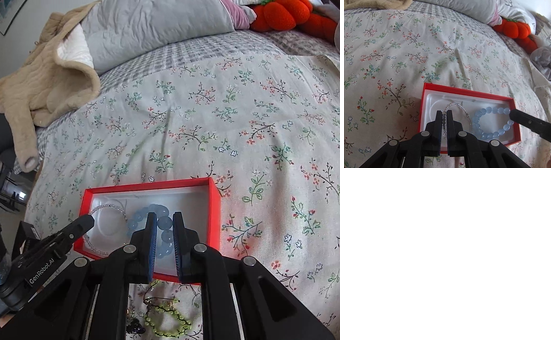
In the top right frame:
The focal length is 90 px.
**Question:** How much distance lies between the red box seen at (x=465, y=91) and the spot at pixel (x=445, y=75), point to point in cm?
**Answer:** My estimate is 8.5 centimetres.

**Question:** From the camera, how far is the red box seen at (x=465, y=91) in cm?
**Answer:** About 15.8 centimetres from the camera.

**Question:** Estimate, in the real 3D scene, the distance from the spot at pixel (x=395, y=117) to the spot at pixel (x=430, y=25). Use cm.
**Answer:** ~29.7 centimetres

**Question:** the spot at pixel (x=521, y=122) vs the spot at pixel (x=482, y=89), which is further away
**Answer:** That's the spot at pixel (x=482, y=89).

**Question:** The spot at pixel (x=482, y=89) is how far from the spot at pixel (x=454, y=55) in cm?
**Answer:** Approximately 13.9 centimetres.

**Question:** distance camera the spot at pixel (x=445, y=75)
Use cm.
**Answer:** I'd estimate 23.0 centimetres.

